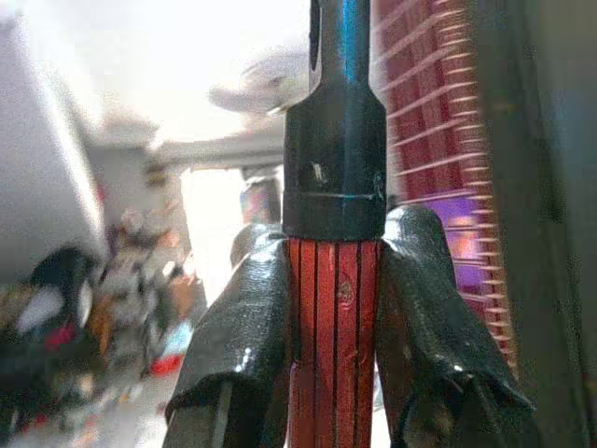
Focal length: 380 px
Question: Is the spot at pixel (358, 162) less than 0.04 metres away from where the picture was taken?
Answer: no

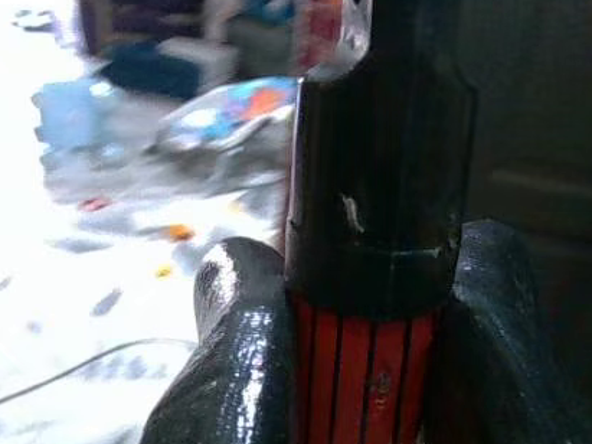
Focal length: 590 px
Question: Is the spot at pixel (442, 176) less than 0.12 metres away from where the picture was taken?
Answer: yes

